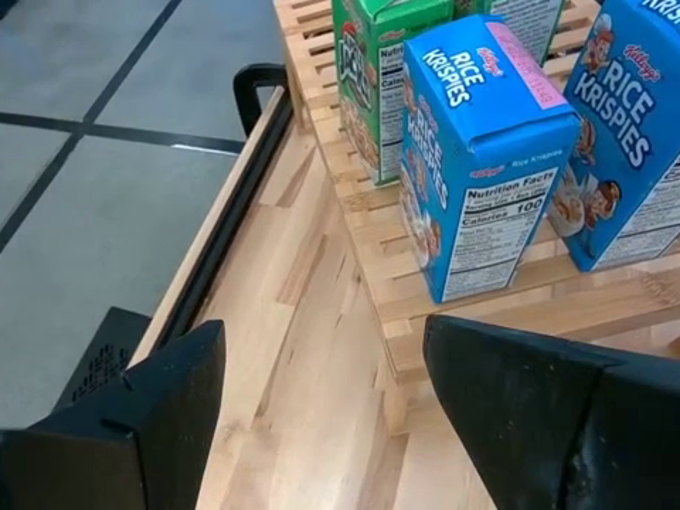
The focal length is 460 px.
wrist frame vert delta from the tool axis to the green cereal box at <376, 23> = up 8.4 centimetres
distance, fingertips to the blue cereal box at <489, 118> = 10.1 centimetres
the green cereal box at <376, 23> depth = 19.8 centimetres
lateral correction for the green cereal box at <376, 23> = right
